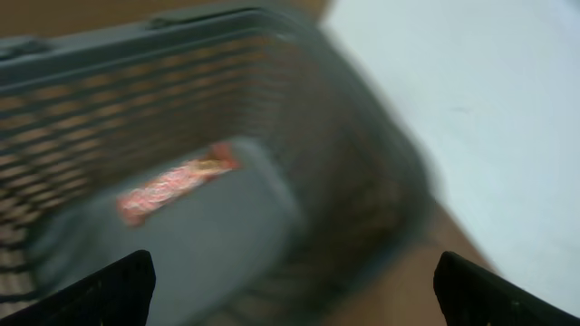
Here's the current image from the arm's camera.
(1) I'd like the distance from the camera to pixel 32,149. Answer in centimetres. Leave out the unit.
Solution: 29.6
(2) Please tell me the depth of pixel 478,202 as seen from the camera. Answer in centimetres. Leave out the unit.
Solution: 55.6
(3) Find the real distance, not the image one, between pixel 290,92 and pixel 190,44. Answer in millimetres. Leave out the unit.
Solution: 143
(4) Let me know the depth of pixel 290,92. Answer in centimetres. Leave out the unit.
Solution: 40.2
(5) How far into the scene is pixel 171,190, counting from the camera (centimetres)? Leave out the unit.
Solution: 44.0
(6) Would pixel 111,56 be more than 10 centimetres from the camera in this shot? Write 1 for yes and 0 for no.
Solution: 1
